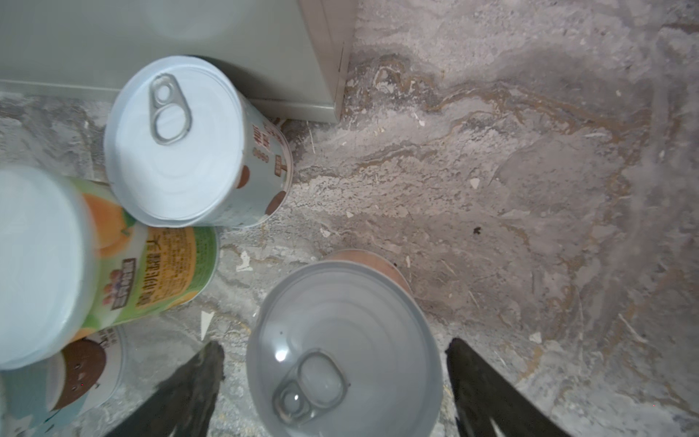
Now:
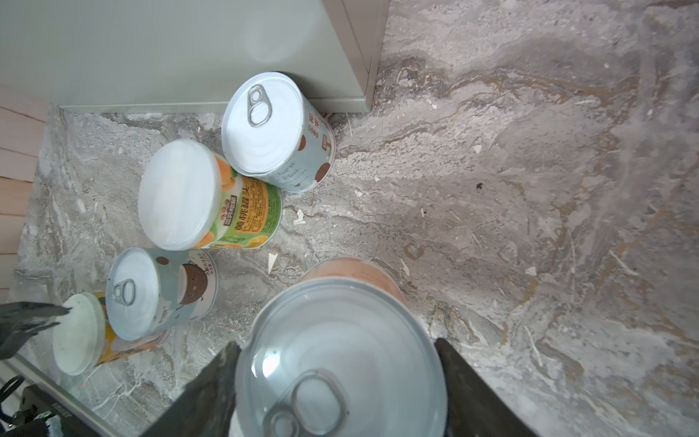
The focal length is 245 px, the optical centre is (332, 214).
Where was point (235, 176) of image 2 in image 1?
[131, 225]
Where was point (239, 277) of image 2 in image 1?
[157, 344]
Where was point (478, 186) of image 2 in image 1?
[476, 230]
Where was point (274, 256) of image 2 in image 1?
[209, 315]
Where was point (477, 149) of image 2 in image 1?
[475, 183]
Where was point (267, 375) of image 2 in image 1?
moved
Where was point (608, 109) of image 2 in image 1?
[620, 146]
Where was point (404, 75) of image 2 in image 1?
[383, 78]
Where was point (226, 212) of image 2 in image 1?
[114, 289]
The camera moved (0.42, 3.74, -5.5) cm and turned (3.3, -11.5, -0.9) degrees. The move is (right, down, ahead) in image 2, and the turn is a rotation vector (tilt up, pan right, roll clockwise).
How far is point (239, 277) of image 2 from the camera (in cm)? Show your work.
In image 1: (157, 344)
Lens distortion: small, but non-square pixels can throw off triangulation
Estimated depth ≈ 24.9 cm
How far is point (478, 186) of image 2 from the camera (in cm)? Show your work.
In image 1: (476, 230)
Lens distortion: small
Corrected for the turn = (476, 230) rotated by (-3.3, 11.5, 0.9) degrees = (553, 251)
Shift in x = 553 - 478 = 75 px
Pixels from centre = 553 - 332 = 221 px
Depth = (focal length · move right - pixels from centre · move ahead) / shift = (245 · 0.42 - 221 · (-5.5)) / 75 = (102.9 - (-1215.5)) / 75 = 1318.4 / 75 = 17.6 cm
